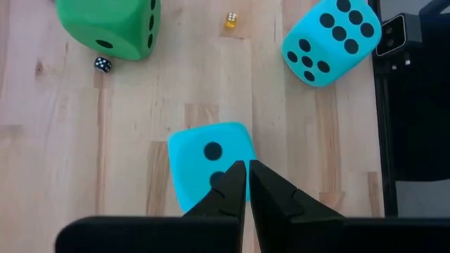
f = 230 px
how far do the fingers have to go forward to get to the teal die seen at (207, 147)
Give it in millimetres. 92 mm
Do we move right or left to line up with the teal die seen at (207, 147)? left
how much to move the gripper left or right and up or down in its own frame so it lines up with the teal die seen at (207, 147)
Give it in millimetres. left by 29 mm and down by 32 mm
